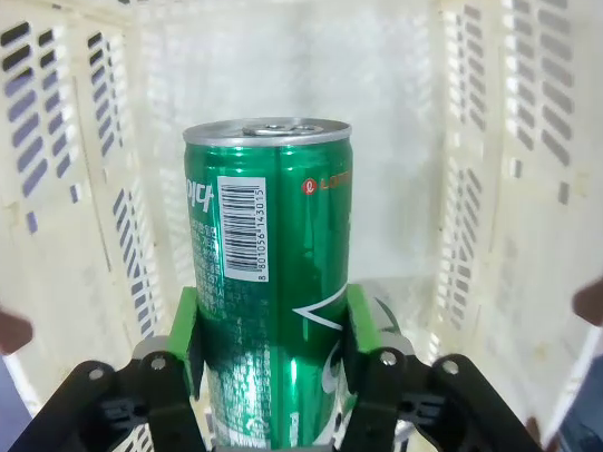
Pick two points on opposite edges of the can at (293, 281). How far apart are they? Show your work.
Real size ≈ 4.6 cm
Edge pixels: (198, 285), (346, 280)
Size in pixels = √((346 − 198)² + (285 − 280)²) = 148 px
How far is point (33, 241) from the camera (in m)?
0.16
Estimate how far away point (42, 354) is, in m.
0.16
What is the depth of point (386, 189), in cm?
30.0
